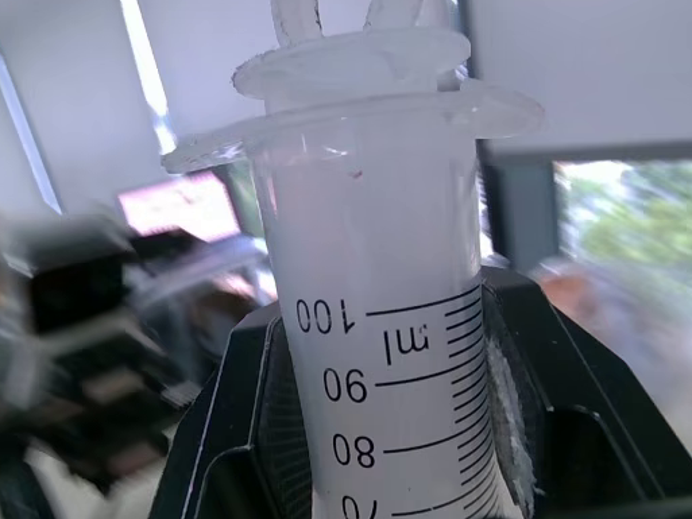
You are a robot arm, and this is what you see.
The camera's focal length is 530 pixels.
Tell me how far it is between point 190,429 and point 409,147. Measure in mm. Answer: About 46 mm
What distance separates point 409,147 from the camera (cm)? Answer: About 7.2 cm
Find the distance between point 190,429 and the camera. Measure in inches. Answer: About 2.6 in
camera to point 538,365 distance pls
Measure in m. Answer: About 0.066 m
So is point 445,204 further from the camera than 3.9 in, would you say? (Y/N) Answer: N
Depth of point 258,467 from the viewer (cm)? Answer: About 6.1 cm
